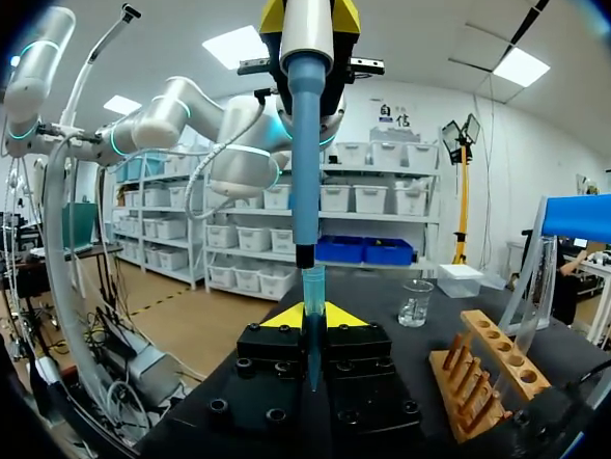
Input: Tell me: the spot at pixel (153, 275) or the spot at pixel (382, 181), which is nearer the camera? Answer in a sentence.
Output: Between the spot at pixel (153, 275) and the spot at pixel (382, 181), the one that comes first in depth is the spot at pixel (382, 181).
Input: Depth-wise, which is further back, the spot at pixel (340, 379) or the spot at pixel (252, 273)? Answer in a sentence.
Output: Of the spot at pixel (340, 379) and the spot at pixel (252, 273), the more distant from the viewpoint is the spot at pixel (252, 273).
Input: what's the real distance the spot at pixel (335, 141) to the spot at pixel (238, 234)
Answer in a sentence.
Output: The estimated distance from the spot at pixel (238, 234) to the spot at pixel (335, 141) is 1.49 meters.
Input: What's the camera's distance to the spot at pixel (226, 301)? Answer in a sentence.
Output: From where the picture was taken, the spot at pixel (226, 301) is about 2.10 meters away.
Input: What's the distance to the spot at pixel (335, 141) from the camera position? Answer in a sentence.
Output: The distance between the lens and the spot at pixel (335, 141) is 2.32 meters.
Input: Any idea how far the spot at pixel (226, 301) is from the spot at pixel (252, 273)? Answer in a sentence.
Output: Taking depth into account, the spot at pixel (226, 301) and the spot at pixel (252, 273) are 0.44 meters apart.
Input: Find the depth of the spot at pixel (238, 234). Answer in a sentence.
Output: The camera sees the spot at pixel (238, 234) at a depth of 2.31 meters.
